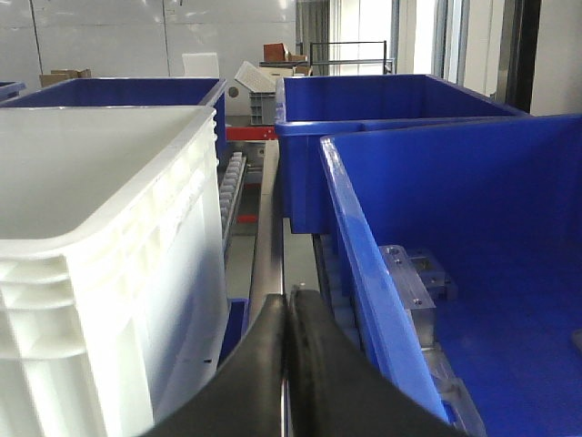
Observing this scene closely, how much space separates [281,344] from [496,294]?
1.673 feet

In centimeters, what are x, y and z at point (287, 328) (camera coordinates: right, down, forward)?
(-0.1, 2.8, 10.2)

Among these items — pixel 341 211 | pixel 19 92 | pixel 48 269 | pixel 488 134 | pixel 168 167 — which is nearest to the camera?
pixel 48 269

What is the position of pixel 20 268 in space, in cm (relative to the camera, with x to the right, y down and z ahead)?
(-10.1, 2.4, 16.8)

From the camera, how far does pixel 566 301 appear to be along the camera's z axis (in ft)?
1.687

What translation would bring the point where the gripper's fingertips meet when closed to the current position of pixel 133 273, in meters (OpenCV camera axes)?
(-0.076, 0.003, 0.097)

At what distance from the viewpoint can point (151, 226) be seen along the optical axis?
24.3 centimetres

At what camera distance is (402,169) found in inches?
23.34

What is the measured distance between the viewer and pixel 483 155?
597mm

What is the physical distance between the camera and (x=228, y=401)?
0.234ft

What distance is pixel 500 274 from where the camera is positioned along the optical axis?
57.4cm

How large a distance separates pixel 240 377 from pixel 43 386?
0.155 m

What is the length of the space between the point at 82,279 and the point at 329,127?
17.92 inches

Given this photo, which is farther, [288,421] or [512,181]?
[512,181]

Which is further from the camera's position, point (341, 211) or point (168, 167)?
point (341, 211)

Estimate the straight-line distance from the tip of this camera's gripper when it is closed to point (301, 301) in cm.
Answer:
0.8

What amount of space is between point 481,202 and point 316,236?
241mm

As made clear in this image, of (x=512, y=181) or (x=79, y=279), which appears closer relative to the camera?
(x=79, y=279)

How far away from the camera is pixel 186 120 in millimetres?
426

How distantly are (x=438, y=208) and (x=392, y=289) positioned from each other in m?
0.397

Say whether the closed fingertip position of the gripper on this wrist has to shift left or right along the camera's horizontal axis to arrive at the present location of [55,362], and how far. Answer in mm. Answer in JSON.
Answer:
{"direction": "left", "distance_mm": 99}

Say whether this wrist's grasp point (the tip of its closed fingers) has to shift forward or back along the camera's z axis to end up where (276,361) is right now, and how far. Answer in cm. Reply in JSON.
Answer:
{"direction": "back", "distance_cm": 3.5}

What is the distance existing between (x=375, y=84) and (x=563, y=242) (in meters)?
0.505

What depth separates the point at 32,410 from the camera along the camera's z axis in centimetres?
19.8

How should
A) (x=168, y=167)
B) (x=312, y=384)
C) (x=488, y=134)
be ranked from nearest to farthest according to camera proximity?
(x=312, y=384) < (x=168, y=167) < (x=488, y=134)

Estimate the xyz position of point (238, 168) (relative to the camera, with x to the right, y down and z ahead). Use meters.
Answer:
(-0.123, -0.082, 1.034)

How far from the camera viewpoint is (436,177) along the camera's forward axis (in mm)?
603
